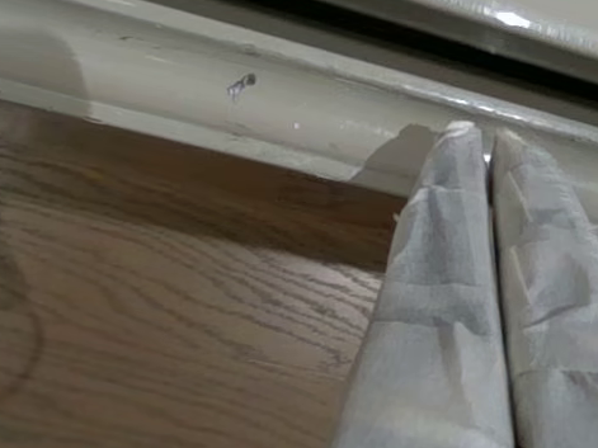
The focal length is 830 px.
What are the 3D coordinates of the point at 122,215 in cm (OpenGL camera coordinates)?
(-14.6, 0.8, -72.6)

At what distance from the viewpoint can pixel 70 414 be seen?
72.6 cm

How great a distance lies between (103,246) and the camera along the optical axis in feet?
2.379

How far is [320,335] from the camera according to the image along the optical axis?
2.462 feet

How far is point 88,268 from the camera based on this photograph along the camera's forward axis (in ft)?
2.377

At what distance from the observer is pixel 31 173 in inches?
28.20

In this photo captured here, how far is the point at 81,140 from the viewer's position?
720 millimetres

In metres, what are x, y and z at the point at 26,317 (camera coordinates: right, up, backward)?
(-0.222, -0.077, -0.720)

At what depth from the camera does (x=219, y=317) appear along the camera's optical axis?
2.423ft

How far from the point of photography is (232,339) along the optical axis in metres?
0.741

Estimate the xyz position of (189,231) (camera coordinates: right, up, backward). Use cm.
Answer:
(-9.1, -0.6, -73.3)

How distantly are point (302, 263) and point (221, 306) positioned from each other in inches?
3.14

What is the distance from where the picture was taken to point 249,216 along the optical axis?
2.424 ft
